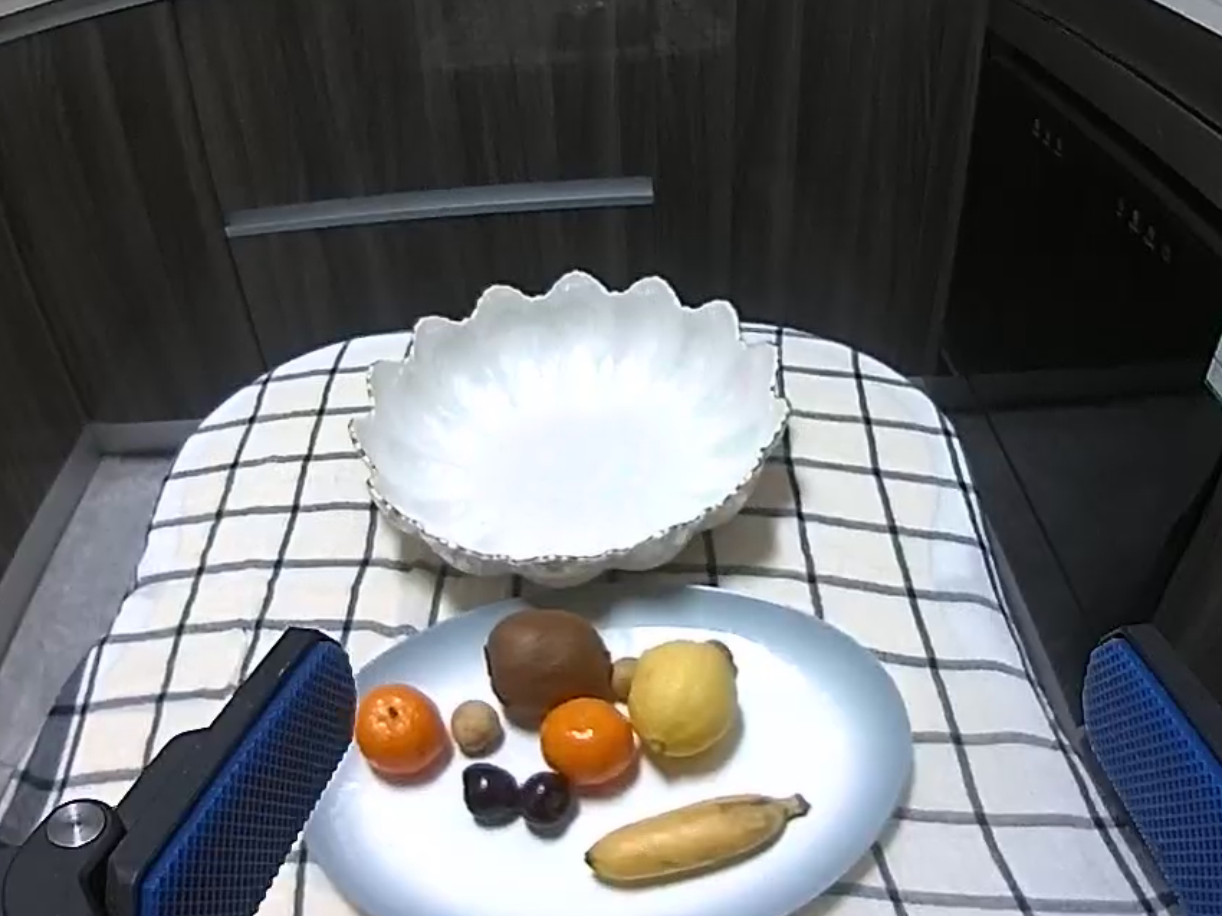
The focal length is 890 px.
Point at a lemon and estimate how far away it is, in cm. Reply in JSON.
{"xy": [685, 696], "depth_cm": 40.4}
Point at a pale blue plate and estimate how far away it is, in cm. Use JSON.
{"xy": [848, 764], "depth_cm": 41.8}
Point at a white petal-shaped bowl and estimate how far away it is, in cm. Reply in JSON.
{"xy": [570, 436], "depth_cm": 63.0}
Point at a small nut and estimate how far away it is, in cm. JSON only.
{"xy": [472, 729], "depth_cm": 41.7}
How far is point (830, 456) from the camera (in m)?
0.620
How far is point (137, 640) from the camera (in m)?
0.464
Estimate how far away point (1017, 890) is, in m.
0.347
